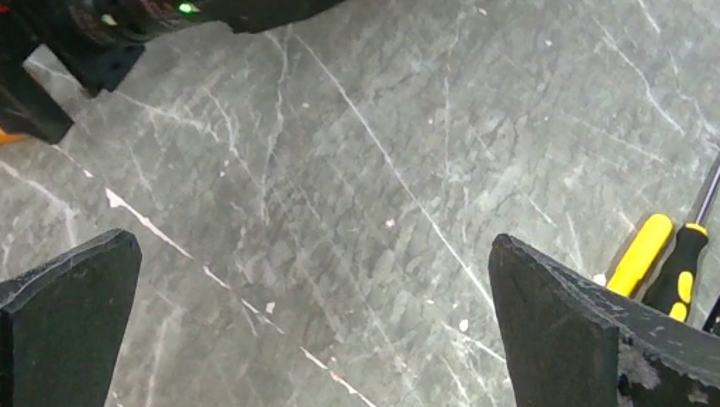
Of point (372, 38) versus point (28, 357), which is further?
point (372, 38)

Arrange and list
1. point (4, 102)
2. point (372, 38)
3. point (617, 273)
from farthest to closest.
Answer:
point (372, 38)
point (617, 273)
point (4, 102)

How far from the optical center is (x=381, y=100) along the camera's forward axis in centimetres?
52.6

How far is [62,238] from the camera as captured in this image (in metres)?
0.485

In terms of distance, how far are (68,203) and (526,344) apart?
0.466m

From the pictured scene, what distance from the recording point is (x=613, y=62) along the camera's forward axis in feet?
1.745

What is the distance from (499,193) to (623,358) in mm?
412

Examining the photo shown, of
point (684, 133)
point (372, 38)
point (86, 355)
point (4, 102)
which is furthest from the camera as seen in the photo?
point (372, 38)

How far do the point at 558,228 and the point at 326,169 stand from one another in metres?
0.188

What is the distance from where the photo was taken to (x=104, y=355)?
0.129 m

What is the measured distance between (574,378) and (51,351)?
0.088 metres

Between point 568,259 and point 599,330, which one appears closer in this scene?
point 599,330

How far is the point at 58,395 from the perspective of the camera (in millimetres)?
108

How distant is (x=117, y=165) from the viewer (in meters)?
0.511

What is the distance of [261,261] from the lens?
472 mm

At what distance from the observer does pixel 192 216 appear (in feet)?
1.604

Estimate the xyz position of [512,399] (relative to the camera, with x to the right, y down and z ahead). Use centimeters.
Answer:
(10.3, 13.3, 42.6)

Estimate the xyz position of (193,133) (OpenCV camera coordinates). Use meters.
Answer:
(-0.144, -0.061, 0.521)

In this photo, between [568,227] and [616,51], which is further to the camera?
[616,51]

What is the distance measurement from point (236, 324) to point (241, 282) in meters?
0.032

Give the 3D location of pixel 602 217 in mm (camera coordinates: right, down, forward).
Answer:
(186, 10, 476)

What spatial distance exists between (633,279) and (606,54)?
21.1cm

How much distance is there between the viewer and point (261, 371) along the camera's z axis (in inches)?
17.29
